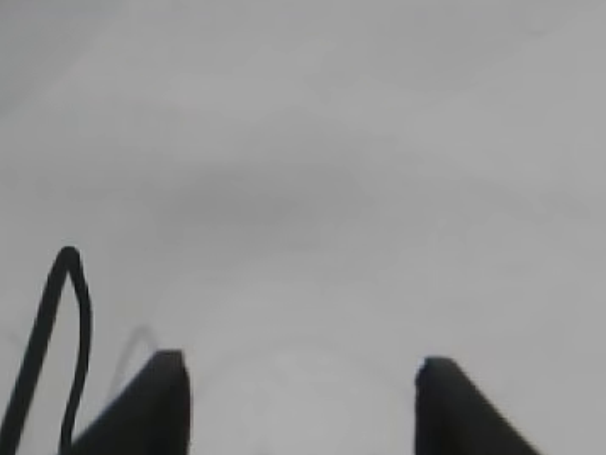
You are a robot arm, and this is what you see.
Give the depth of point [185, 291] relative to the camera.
About 28 cm.
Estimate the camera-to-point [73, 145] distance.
About 29 cm.
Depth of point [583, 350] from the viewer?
About 27 cm.
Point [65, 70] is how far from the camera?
About 30 cm.
